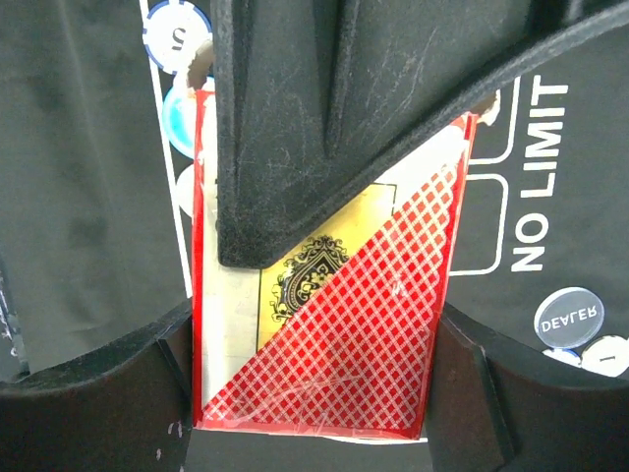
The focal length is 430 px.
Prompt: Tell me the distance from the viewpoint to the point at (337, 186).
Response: 9.3cm

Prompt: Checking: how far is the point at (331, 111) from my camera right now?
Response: 8.6cm

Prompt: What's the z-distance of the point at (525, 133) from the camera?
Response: 26.8cm

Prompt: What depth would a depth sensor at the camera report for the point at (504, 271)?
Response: 30.0cm

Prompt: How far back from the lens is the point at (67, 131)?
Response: 26.3cm

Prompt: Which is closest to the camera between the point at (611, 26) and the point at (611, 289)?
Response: the point at (611, 26)

